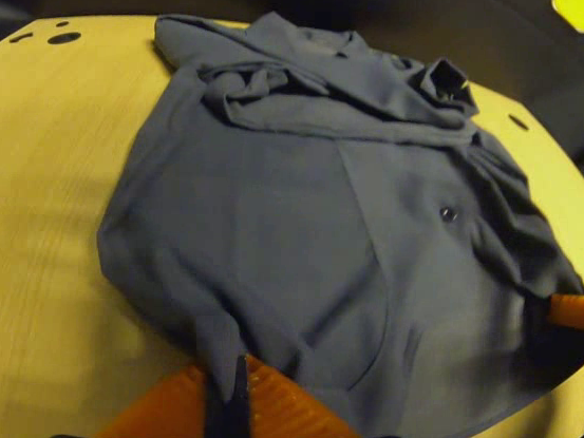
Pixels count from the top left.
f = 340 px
Of the surface at (185,251) and the grey button-up shirt at (294,216), the one in front from the camera's view is the surface at (185,251).
The surface at (353,203) is farther from the camera than the surface at (175,294) by 85 mm.
The surface at (463,265) is at a depth of 232 mm.
